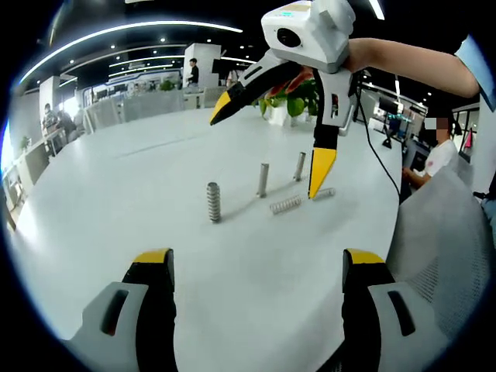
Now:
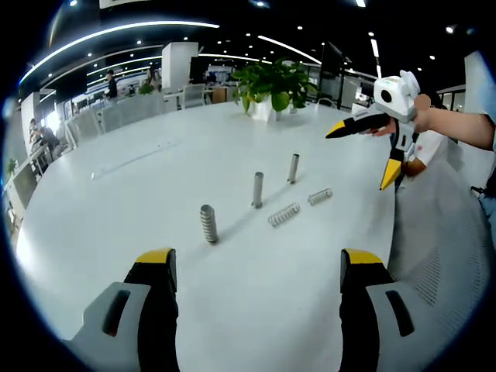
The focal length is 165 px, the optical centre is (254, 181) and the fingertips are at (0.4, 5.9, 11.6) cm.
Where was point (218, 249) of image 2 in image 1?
[220, 228]
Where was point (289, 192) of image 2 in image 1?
[293, 187]
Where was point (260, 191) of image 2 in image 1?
[264, 182]
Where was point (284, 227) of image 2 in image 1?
[285, 217]
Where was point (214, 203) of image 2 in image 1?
[220, 184]
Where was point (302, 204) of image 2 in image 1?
[304, 199]
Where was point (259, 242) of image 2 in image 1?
[258, 226]
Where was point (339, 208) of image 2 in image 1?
[340, 207]
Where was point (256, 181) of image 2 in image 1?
[261, 172]
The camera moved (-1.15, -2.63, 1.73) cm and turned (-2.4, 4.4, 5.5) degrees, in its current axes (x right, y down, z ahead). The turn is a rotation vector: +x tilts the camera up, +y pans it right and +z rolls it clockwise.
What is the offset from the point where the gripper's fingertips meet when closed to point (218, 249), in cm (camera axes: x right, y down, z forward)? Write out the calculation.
Match in image 1: (220, 228)
Lens distortion: too large to triangulate
Depth ≈ 18.7 cm
Right of the camera ≈ -4.5 cm
Down from the camera ≈ 8.5 cm
Offset = (right, down, depth) − fingertips = (-4.5, 8.5, 18.7) − (0.4, 5.9, 11.6) = (-4.9, 2.6, 7.1) cm
Between the fingers? no
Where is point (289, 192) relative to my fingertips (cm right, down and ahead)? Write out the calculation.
Match in image 1: (293, 187)
Lens distortion: small
Corrected for the turn = (293, 187) rotated by (2.4, -4.4, -5.5) degrees = (280, 177)
Parallax in y = 177 − 192 = -15 px
Pixels from centre = 177 − 181 = -4 px
Depth = (focal length × move down − pixels from centre × move ahead) / parallax = (165 × (-2.63) − (-4) × 1.73) / (-15) = (-433.95 − (-6.92)) / (-15) = -427.03 / (-15) = 28.5 cm
Right of the camera ≈ 6.2 cm
Down from the camera ≈ 2.0 cm
Offset = (right, down, depth) − fingertips = (6.2, 2.0, 28.5) − (0.4, 5.9, 11.6) = (5.8, -3.9, 16.9) cm
Between the fingers? no
